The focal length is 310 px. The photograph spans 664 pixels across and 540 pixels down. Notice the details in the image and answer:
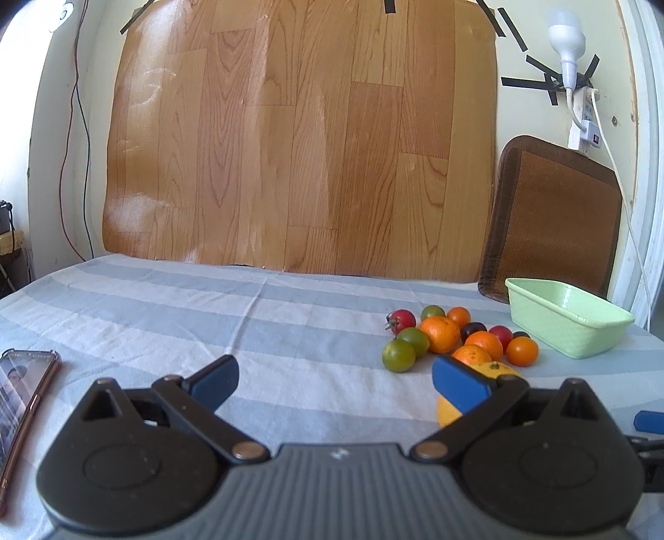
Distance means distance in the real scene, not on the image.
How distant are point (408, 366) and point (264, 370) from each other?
0.389 feet

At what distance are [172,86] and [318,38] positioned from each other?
28.8 cm

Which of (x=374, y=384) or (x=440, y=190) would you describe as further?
(x=440, y=190)

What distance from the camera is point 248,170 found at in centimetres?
49.9

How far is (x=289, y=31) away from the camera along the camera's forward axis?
1.327ft

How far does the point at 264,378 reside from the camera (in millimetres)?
228

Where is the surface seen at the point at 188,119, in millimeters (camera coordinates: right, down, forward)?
(-280, -307, 461)

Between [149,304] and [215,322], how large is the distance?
99mm

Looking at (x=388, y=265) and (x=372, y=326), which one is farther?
(x=388, y=265)

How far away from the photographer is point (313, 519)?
0.133ft

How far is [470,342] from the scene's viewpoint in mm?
253

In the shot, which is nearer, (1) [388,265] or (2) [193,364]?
(2) [193,364]

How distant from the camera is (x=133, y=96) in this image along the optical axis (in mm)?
435

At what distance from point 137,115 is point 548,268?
88.7 centimetres

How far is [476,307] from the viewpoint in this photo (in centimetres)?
43.6

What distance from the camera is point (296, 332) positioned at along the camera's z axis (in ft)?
1.00

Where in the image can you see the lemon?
(495, 369)

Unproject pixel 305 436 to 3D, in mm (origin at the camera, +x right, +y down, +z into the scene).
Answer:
(-22, 94, 176)
